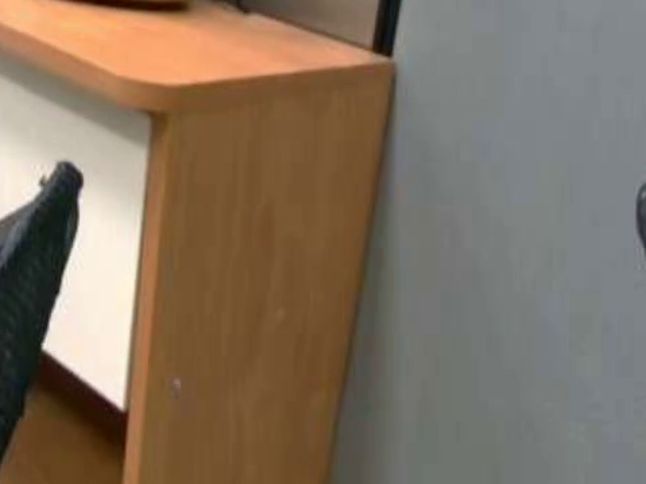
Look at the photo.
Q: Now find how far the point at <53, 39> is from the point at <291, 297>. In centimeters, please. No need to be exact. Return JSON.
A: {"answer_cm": 22}
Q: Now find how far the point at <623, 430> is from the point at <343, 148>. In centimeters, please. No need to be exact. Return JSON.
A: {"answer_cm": 27}
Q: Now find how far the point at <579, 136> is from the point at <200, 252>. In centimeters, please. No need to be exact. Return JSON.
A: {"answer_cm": 29}
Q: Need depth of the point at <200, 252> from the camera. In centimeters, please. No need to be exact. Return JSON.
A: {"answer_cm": 38}
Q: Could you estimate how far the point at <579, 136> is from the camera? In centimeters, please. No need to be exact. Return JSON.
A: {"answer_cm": 49}
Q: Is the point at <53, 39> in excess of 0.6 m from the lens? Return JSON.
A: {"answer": false}
